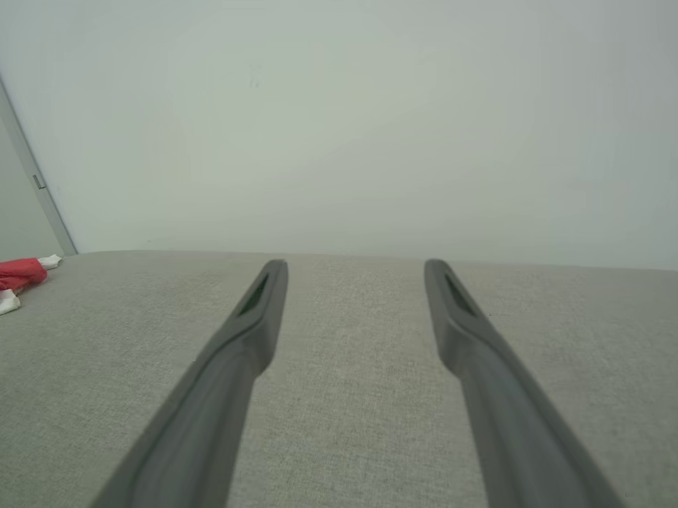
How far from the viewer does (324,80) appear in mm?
591

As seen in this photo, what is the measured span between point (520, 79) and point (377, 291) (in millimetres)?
404

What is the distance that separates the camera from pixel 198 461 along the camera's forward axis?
0.196 feet

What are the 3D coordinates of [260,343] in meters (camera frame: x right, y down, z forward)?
(-0.019, 0.022, 0.086)

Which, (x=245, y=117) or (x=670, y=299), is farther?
(x=245, y=117)

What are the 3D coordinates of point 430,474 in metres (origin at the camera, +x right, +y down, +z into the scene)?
(0.056, 0.136, 0.208)

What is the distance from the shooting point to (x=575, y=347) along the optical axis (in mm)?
289

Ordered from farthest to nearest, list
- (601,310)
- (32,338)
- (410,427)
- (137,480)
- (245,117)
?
(245,117)
(32,338)
(601,310)
(410,427)
(137,480)

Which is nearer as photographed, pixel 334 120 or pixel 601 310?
pixel 601 310

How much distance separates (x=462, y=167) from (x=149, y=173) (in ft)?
2.200

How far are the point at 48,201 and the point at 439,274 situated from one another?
3.753 feet

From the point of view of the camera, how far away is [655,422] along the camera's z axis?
0.220 metres

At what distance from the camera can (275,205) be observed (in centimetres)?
72.1

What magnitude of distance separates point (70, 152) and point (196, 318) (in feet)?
2.396

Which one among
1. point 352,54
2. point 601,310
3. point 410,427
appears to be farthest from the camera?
point 352,54

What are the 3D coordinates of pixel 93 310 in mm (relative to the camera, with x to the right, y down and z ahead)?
(-298, 68, 422)

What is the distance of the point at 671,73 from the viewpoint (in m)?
0.447

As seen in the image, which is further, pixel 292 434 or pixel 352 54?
pixel 352 54

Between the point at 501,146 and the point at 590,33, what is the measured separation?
190mm

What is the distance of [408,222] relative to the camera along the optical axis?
25.68 inches

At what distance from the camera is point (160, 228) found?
840 millimetres

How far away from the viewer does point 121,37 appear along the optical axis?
2.171 feet

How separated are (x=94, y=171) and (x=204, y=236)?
0.312m
